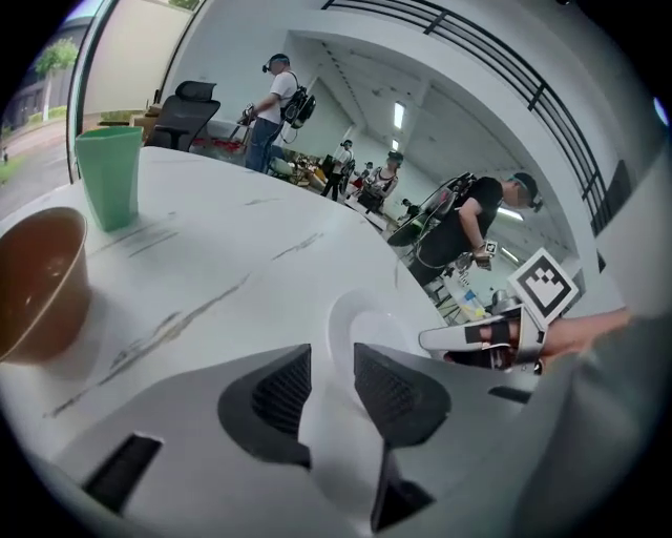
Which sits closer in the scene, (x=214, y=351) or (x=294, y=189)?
(x=214, y=351)

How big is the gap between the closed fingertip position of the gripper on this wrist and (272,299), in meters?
0.08

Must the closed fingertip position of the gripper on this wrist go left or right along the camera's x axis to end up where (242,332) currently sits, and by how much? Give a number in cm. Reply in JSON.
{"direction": "left", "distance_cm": 7.8}

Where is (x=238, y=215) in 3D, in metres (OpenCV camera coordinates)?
(-0.135, -0.073, 0.198)

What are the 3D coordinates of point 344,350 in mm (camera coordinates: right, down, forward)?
(10, 81, 142)

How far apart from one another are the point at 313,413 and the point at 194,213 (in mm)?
245

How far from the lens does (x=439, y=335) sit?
16.5 centimetres

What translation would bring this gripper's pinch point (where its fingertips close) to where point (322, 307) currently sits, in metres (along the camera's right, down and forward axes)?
(-0.020, -0.010, 0.056)

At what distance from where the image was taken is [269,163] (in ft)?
8.19

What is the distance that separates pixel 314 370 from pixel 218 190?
294 mm

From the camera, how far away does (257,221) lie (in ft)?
0.70

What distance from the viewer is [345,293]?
0.19 m

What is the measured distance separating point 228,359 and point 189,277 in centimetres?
7.7

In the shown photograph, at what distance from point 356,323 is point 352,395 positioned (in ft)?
0.26

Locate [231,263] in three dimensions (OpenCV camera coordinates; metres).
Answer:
(-0.103, -0.004, 0.142)

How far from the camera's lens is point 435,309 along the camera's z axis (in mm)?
322

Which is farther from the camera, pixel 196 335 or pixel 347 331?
pixel 347 331

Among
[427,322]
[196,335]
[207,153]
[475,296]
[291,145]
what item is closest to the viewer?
[196,335]

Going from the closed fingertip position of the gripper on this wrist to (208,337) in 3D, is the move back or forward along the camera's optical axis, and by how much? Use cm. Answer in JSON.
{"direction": "back", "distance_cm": 2.2}

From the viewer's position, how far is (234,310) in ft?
0.37

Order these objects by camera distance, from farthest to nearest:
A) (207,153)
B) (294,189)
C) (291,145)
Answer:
(291,145), (207,153), (294,189)

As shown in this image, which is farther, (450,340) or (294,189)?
(294,189)

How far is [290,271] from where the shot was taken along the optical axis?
17.9cm

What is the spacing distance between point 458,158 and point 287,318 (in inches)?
179.38

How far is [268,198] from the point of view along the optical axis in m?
0.28

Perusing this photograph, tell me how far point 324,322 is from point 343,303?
38 mm

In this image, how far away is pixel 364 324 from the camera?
0.18m
